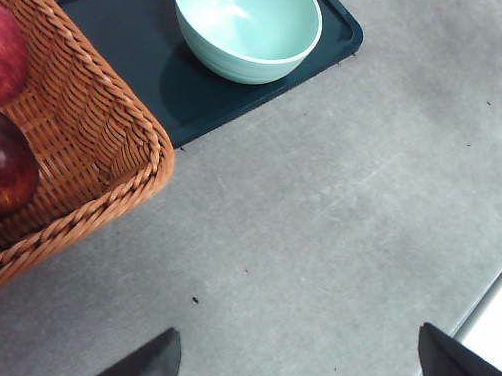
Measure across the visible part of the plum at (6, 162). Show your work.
Actual size ≈ 5.7 cm
Edge pixels: (6, 116), (6, 213)
Size in pixels = 213 - 116 = 97 px
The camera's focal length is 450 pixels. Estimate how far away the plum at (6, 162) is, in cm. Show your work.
Distance from the camera = focal length * actual size / size in pixels = 450 * 5.7 / 97 = 26.4 cm
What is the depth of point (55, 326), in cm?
28.3
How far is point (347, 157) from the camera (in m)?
0.41
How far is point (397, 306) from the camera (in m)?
0.37
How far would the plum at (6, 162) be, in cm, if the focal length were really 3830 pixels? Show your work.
Distance from the camera = focal length * actual size / size in pixels = 3830 * 5.7 / 97 = 225.1 cm
